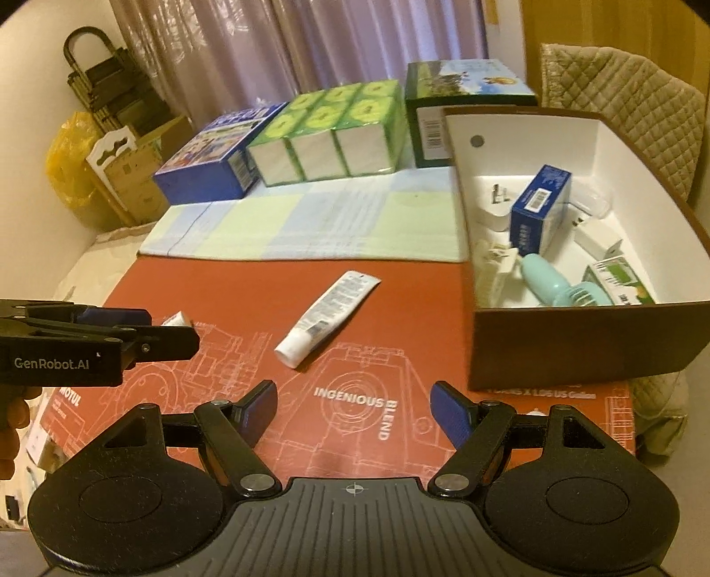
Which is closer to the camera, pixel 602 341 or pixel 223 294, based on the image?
pixel 602 341

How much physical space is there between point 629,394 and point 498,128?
1.219 feet

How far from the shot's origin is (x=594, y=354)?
202 mm

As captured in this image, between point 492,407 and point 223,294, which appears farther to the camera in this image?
point 223,294

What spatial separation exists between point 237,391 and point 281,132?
1.392ft

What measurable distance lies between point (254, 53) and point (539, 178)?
62.54 inches

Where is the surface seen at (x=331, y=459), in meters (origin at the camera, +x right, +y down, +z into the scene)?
(-0.019, 0.131, 0.264)

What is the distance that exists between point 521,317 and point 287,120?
1.806 feet

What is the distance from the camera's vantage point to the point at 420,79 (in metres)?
0.461

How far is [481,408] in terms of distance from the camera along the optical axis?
0.305 feet

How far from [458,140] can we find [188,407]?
19.28 inches

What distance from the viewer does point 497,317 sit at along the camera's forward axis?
0.184 m

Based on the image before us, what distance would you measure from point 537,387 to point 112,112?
2.129 meters

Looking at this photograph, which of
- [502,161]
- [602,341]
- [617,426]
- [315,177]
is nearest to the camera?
[602,341]

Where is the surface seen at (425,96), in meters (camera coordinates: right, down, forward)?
(0.106, -0.304, 0.404)

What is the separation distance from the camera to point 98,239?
1.382 meters

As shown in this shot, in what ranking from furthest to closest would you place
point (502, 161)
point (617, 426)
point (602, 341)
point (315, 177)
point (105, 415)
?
point (315, 177) > point (502, 161) > point (105, 415) > point (617, 426) > point (602, 341)

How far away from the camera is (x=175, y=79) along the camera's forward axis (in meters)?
1.380

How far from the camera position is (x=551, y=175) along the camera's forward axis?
1.063 feet

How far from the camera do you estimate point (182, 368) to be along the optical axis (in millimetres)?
365

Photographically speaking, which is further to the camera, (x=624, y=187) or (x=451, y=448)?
(x=624, y=187)

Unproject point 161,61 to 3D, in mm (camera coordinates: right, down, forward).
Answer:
(-1105, -1420, 1281)

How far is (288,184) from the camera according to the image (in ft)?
1.869
